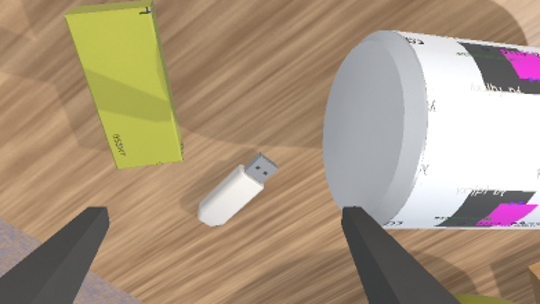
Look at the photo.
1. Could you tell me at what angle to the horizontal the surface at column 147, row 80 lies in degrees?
0
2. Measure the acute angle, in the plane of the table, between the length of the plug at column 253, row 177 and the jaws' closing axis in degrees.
47
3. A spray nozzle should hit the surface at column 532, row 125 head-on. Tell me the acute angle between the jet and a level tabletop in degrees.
53
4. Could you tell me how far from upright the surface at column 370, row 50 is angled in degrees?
0
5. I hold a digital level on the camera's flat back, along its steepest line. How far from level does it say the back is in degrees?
34
